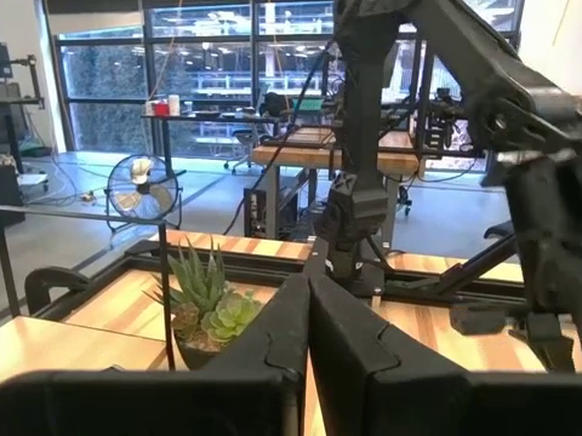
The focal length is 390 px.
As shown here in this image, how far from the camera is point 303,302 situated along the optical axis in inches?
3.33

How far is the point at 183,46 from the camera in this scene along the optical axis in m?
4.350

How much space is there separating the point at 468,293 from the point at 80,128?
5.302 metres

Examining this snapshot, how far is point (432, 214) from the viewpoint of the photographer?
3.374 meters

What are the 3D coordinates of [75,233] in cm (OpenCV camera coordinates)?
(-169.5, 12.0, 301.2)

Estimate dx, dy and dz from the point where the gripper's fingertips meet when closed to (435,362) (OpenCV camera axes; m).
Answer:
(0.016, 0.002, -0.050)

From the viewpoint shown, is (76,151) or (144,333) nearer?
(144,333)

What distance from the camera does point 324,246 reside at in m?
0.715

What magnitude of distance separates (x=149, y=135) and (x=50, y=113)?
3.987 feet

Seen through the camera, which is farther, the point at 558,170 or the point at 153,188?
the point at 153,188

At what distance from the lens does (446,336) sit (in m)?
0.509

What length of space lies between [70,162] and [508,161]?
5032mm

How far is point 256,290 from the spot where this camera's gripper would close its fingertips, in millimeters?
512

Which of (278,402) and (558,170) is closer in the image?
(278,402)

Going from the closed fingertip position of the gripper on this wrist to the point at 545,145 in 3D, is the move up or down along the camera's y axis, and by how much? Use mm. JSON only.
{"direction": "up", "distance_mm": 76}

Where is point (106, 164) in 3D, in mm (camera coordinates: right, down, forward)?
(-2176, -633, 4526)

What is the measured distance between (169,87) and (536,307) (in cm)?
476.0

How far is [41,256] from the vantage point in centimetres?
260.7

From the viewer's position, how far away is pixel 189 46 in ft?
14.221

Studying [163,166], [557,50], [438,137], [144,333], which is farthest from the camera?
[557,50]

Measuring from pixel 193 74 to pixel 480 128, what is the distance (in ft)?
14.878

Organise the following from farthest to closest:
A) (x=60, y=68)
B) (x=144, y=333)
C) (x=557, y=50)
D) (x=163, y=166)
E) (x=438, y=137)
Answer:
(x=60, y=68)
(x=557, y=50)
(x=163, y=166)
(x=438, y=137)
(x=144, y=333)

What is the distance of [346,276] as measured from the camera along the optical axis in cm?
59.1

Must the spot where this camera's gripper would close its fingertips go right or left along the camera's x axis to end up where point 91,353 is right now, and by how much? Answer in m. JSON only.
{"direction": "left", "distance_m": 0.209}

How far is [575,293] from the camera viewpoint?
11.22 inches

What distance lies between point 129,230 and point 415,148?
2.288 meters

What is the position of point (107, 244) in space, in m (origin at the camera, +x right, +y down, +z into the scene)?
(-1.363, 0.194, 2.851)
